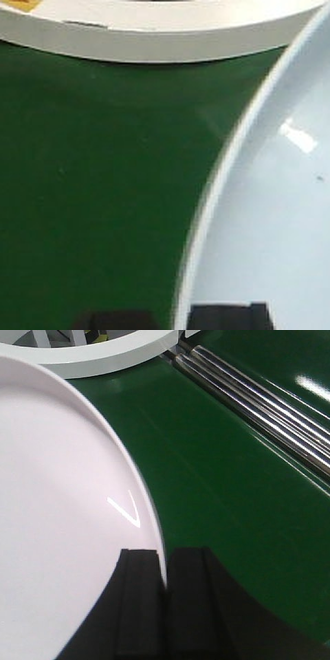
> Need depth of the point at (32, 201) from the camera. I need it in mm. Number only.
480
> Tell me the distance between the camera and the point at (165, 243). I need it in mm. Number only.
465
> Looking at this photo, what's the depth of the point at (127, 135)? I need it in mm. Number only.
526
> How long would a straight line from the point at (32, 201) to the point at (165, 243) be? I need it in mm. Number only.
94
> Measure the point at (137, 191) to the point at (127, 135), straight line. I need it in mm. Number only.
53
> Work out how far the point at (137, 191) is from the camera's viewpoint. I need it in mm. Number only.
493
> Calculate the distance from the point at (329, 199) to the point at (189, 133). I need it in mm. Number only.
386
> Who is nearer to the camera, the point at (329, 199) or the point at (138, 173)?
point at (329, 199)
